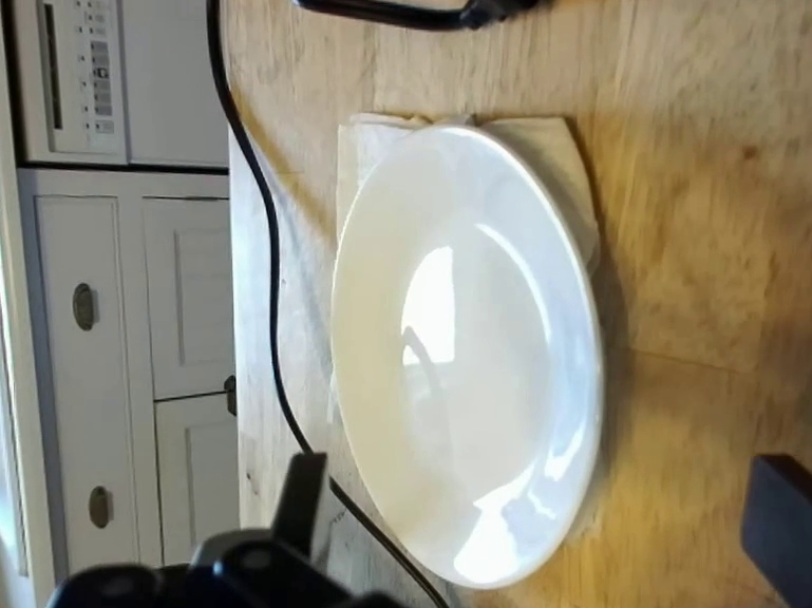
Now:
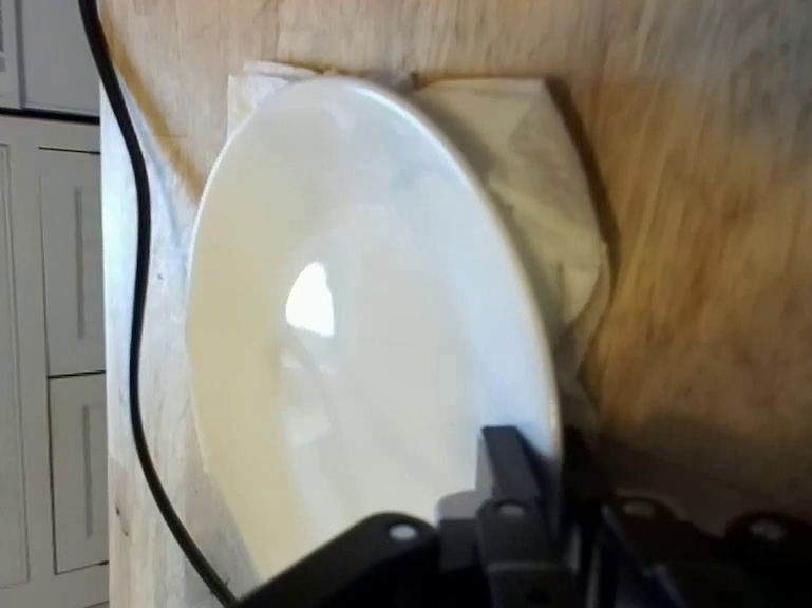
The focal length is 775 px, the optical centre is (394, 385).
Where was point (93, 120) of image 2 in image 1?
[187, 170]
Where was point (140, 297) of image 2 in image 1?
[267, 299]
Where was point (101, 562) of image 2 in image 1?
hidden
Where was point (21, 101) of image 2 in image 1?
[127, 158]
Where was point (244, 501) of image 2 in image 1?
[360, 437]
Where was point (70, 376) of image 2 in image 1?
[173, 399]
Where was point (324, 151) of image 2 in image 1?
[413, 172]
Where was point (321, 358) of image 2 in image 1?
[414, 323]
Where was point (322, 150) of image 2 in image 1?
[412, 172]
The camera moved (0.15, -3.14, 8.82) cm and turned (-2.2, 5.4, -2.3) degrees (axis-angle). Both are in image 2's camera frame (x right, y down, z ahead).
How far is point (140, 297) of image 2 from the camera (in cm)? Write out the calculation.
In image 1: (267, 299)
Lens distortion: small
With the camera's turn undone = (267, 299) rotated by (2.2, -5.4, 2.3) degrees = (194, 260)
Parallax in x = 194 - 140 = 54 px
Pixels from centre = 194 - 394 = -200 px
Depth = (focal length · move right - pixels from centre · move ahead) / parallax = (775 · 0.15 - (-200) · 8.82) / 54 = (116.25 - (-1764)) / 54 = 1880.25 / 54 = 34.8 cm
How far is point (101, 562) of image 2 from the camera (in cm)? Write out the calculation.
In image 1: hidden, so can't triangulate
Depth ≈ 142.9 cm
